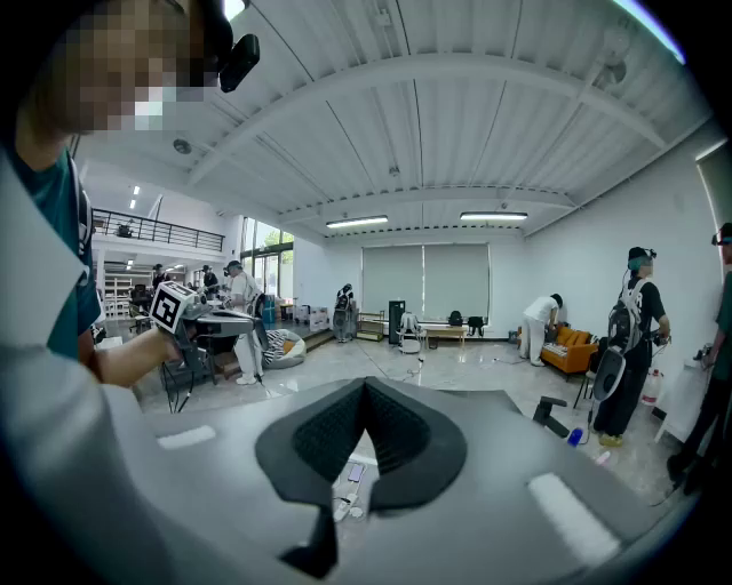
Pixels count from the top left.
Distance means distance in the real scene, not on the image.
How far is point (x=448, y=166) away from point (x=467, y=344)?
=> 403 cm
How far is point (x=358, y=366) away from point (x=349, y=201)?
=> 303 cm
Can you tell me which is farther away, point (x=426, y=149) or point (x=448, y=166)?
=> Point (x=448, y=166)
